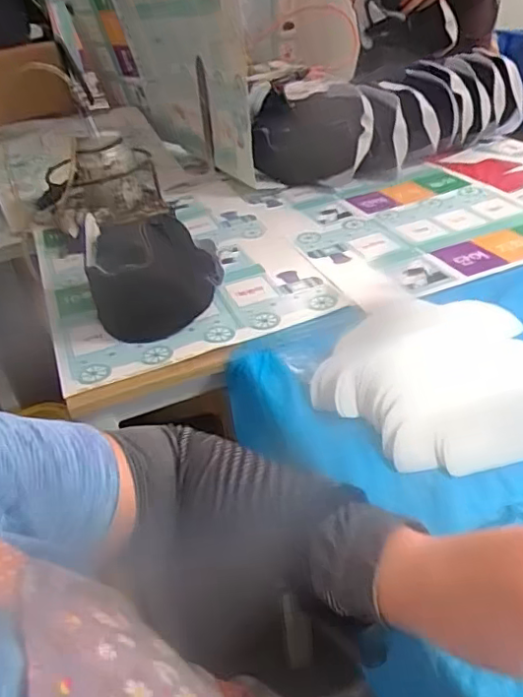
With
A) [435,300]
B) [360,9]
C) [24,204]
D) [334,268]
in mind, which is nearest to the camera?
[435,300]

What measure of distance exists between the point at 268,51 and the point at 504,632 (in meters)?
1.909

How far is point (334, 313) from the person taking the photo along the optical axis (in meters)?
0.751

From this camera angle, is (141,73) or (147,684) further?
(141,73)

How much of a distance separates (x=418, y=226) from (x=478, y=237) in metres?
0.100

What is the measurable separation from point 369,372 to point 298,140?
603 mm

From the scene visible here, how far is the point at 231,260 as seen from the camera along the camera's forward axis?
2.941ft

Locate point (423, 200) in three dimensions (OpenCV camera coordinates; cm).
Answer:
(28.6, -26.3, 102.3)

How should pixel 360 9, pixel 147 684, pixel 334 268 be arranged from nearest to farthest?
pixel 147 684 < pixel 334 268 < pixel 360 9

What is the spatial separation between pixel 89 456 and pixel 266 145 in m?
0.830

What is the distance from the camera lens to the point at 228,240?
0.950 m

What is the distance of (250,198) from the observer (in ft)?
3.546

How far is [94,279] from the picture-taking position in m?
0.734

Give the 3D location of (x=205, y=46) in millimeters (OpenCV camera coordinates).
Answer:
(-97, -522, 978)

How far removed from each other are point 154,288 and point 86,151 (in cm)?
33.1

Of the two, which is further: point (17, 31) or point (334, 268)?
point (17, 31)

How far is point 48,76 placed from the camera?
1132 millimetres

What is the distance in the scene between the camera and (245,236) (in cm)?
95.7

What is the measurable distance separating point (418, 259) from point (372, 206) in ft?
0.705

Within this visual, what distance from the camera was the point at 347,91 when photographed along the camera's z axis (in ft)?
3.506

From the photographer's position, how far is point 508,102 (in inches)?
47.07

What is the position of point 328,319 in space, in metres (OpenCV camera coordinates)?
(0.086, -0.038, 0.739)

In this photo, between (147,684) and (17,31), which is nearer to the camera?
(147,684)
